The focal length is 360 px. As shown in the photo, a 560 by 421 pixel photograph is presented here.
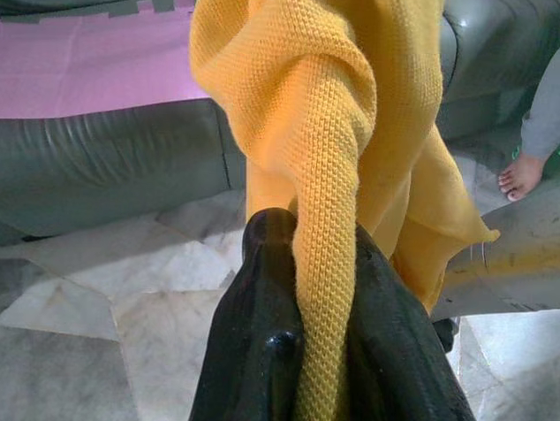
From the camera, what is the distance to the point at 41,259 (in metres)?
0.940

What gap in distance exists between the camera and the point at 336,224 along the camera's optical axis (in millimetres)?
62

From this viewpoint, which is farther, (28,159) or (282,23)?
(28,159)

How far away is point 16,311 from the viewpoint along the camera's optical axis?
0.872 metres

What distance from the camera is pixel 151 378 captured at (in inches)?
30.79

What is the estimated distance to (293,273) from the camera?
0.064 metres

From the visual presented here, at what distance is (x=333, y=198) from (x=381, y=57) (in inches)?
1.49

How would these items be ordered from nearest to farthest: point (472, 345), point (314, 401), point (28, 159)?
point (314, 401)
point (28, 159)
point (472, 345)

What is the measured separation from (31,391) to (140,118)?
630 mm

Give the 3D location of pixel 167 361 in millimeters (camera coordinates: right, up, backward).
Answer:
(-250, -334, -802)

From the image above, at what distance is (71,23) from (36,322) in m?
0.706

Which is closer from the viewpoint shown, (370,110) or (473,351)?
(370,110)

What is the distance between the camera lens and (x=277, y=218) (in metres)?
0.075

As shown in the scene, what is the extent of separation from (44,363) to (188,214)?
472mm

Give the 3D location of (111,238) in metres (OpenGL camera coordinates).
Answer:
(-0.451, -0.074, -0.970)

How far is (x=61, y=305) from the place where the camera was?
87.6 centimetres

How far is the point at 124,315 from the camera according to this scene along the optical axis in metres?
0.860

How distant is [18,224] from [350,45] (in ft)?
3.169

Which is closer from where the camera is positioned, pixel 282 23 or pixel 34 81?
pixel 282 23

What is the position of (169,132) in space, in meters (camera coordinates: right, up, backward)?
(-0.220, 0.156, -0.716)

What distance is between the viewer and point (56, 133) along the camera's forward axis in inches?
25.31

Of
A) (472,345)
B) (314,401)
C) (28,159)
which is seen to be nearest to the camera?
(314,401)

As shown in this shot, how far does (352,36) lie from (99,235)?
40.84 inches
